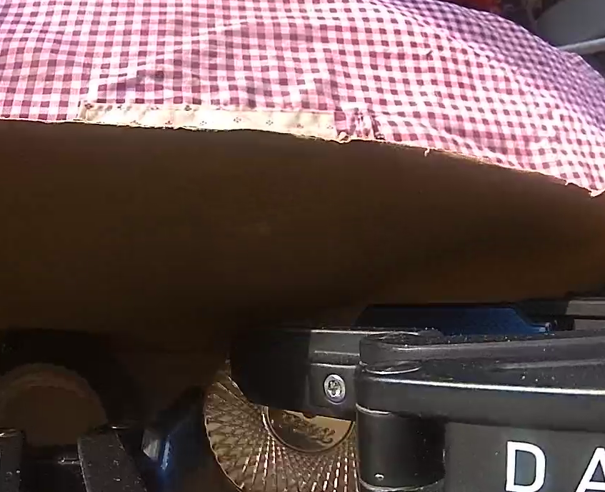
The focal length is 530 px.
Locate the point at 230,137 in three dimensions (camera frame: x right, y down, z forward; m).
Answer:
(-0.014, -0.021, 0.102)

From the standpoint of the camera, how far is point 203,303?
0.15 m

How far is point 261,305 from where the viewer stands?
155 millimetres

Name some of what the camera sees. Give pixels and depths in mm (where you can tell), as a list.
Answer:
- cardboard box (234,219): 125 mm
- purple checked cloth (198,40): 253 mm
- rose-gold patterned lid (284,465)

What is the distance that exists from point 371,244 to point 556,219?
5.0cm

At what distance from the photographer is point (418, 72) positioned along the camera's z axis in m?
0.28

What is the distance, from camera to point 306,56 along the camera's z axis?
26.9 cm

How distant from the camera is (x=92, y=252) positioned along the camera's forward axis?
0.13 m

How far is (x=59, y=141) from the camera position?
9.4 centimetres

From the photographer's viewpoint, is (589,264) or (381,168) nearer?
(381,168)

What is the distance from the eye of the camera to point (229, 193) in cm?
11.7

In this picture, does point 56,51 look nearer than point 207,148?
No

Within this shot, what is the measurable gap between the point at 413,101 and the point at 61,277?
8.08 inches

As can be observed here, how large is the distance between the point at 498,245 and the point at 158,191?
88 mm

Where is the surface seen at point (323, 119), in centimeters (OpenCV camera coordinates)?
(1.0, -5.9, 24.7)

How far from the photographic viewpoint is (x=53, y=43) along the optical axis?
22.7cm

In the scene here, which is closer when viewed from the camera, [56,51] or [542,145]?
[56,51]

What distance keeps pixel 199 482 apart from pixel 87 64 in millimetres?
188
